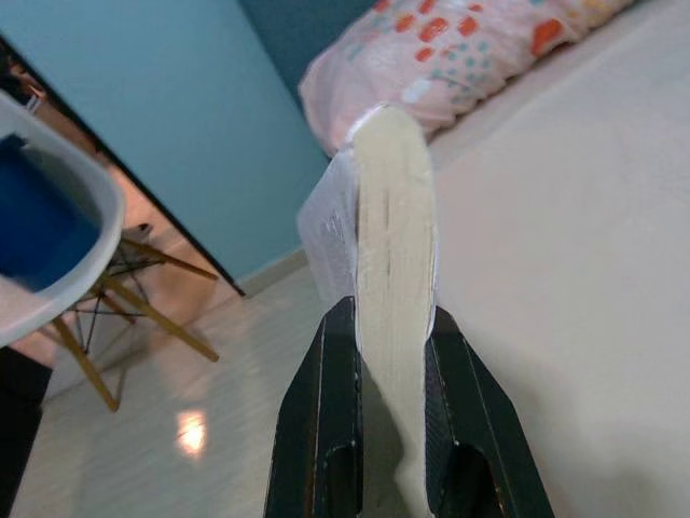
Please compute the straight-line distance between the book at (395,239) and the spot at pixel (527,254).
Roughly 44.5 cm
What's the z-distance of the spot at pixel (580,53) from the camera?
Roughly 68.2 cm
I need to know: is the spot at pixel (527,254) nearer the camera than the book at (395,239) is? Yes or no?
No
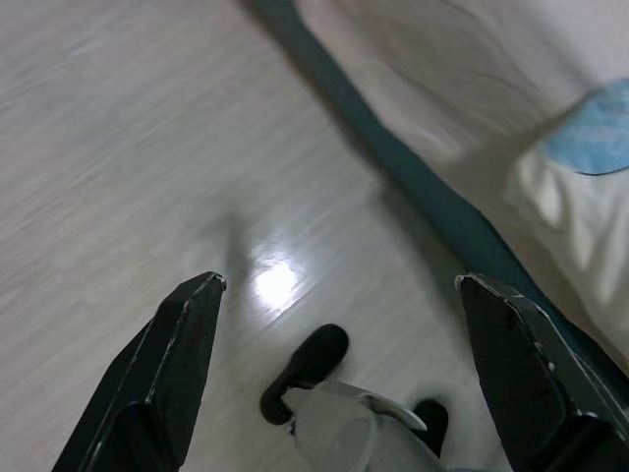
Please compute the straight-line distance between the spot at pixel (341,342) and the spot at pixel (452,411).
Roughly 22.7 cm
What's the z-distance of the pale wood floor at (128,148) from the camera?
Roughly 64.2 cm
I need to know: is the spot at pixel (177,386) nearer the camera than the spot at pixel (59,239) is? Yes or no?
Yes
